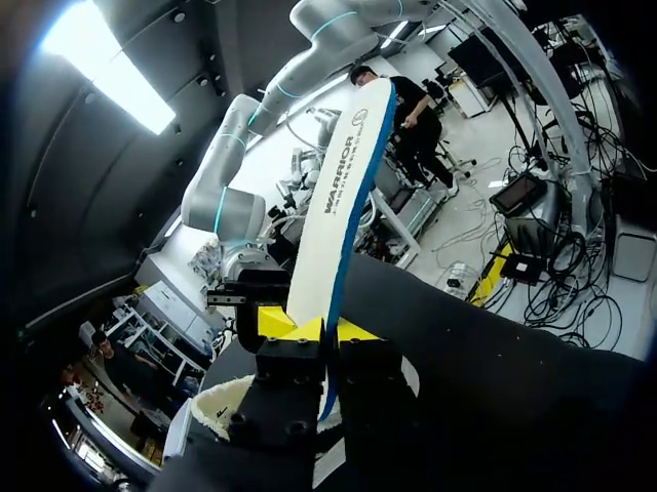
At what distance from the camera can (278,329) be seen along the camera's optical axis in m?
0.148

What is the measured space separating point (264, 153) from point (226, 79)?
195.5 centimetres

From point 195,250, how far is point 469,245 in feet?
15.801

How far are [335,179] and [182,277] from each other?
16.962 ft

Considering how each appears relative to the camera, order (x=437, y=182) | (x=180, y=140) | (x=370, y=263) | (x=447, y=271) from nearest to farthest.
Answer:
(x=370, y=263) < (x=447, y=271) < (x=437, y=182) < (x=180, y=140)

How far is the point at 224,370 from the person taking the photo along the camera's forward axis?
1.640ft

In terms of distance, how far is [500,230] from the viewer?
41.10 inches

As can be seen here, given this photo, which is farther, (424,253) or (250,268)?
(424,253)

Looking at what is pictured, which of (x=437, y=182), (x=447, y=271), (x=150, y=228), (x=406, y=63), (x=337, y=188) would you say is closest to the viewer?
(x=337, y=188)

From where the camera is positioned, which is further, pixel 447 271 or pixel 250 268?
pixel 447 271

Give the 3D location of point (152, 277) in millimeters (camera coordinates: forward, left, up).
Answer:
(3516, 3896, -794)

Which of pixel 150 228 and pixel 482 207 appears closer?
pixel 482 207

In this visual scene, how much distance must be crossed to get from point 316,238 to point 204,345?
409.9cm

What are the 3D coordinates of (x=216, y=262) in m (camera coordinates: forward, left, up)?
(4.143, 2.431, -0.465)

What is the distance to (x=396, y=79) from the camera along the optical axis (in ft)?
4.736

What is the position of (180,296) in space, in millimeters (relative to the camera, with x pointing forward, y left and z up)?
(3633, 3139, -1165)

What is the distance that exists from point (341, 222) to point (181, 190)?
5038mm

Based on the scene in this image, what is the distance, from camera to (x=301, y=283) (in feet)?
0.479

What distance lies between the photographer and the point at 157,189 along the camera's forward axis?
348.8 cm

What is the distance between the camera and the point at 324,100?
4111mm

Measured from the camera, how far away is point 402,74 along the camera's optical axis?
13.992ft

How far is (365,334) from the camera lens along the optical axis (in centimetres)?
9.2

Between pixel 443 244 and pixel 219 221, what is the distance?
146.0 cm
